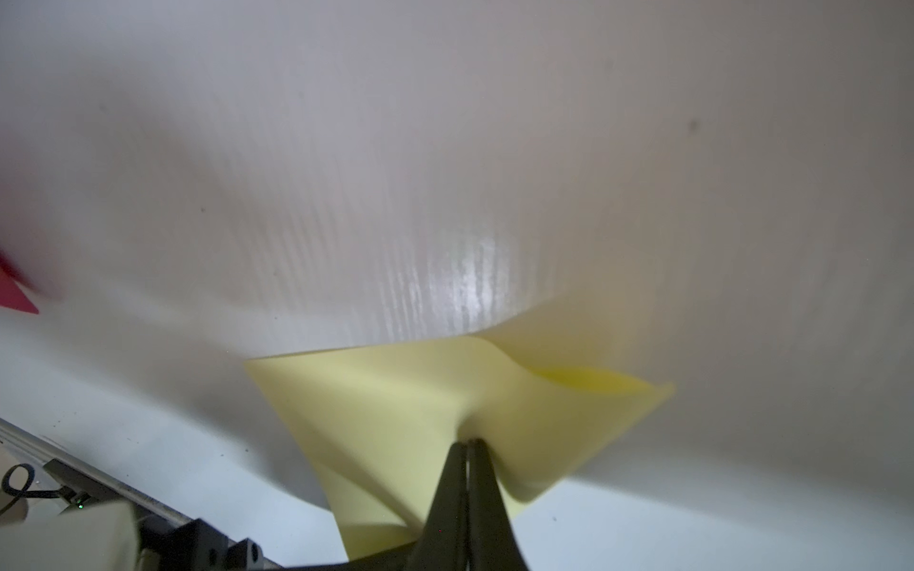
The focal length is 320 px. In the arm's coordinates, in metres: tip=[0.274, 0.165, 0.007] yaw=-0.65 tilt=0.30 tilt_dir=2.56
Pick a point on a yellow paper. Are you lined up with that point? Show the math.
Yellow paper: at (395, 395)
Spot straight below the gripper: (467, 453)
Gap right in the image ≈ -0.022 m
Gap up in the image ≈ 0.017 m
Image right, in the arm's axes = (cos(yaw), sin(yaw)) = (cos(-0.65), sin(-0.65)) = (0.796, -0.605)
Image up, in the arm's axes = (-sin(yaw), cos(yaw)) = (0.605, 0.796)
Move = gap right * image right + gap up * image up = -0.022 * (0.796, -0.605) + 0.017 * (0.605, 0.796) = (-0.007, 0.027) m
New position = tip + move = (0.274, 0.165) + (-0.007, 0.027) = (0.267, 0.192) m
Length of the move = sqrt((-0.007)^2 + 0.027^2) = 0.028 m
Lined up (within 0.02 m)? 0.028 >= 0.02, so no
